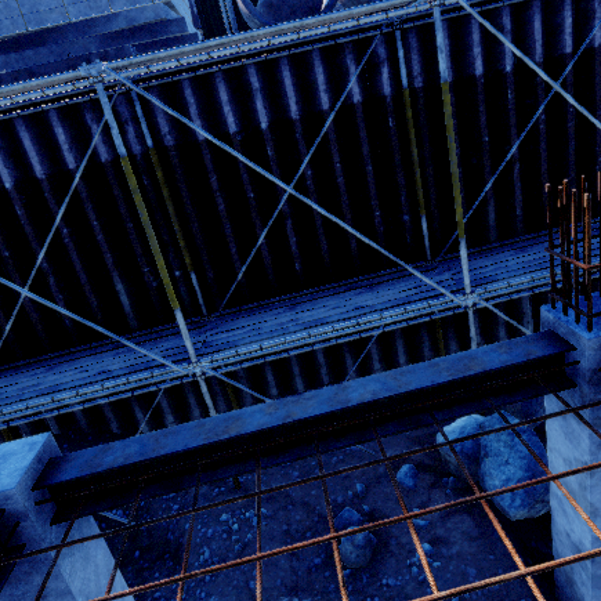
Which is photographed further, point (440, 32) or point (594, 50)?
point (594, 50)

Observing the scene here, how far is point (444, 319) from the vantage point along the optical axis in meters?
8.36

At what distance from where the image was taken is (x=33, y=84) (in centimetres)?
475

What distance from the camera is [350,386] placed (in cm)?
380

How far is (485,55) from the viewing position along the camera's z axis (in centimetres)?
664

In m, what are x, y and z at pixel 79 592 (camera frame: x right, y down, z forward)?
(-1.82, 2.37, 3.96)

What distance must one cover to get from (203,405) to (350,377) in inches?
111

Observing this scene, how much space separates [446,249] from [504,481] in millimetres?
3686

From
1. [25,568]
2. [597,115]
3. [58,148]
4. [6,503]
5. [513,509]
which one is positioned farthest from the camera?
[597,115]

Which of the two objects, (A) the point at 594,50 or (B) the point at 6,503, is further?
(A) the point at 594,50

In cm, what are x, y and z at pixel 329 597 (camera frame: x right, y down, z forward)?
(37, 363, 590)

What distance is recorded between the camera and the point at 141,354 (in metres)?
7.02

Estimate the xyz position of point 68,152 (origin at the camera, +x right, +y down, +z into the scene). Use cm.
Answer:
(-351, -226, 655)

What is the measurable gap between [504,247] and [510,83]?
271 centimetres

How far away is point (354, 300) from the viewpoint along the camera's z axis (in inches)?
277

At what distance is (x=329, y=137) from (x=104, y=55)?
4.18 metres

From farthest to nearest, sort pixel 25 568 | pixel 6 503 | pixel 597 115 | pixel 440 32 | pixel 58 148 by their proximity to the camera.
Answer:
pixel 597 115
pixel 58 148
pixel 440 32
pixel 25 568
pixel 6 503

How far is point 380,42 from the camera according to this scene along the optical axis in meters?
6.31

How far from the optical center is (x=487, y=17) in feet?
21.1

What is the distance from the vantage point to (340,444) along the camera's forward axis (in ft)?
12.3

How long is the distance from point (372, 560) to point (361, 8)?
22.2 feet

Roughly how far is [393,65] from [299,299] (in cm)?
406

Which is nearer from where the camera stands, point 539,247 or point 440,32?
point 440,32
